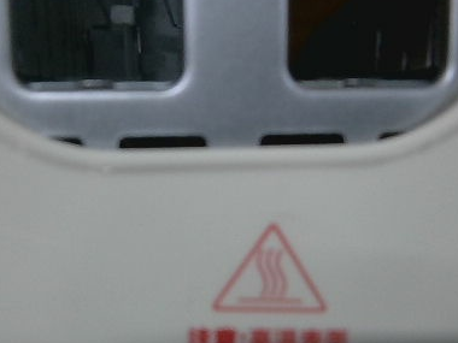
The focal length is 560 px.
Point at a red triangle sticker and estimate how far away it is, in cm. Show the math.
Pixel: (269, 272)
Opposite edges: (269, 225), (269, 313)
Span in the image = 313 - 225 = 88 px
Real span: about 1.4 cm
Distance from the camera = focal length * real span / span in the image = 560 * 1.4 / 88 = 8.9 cm
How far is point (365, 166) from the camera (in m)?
0.088
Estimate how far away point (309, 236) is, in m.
0.088
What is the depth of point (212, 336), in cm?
8.8
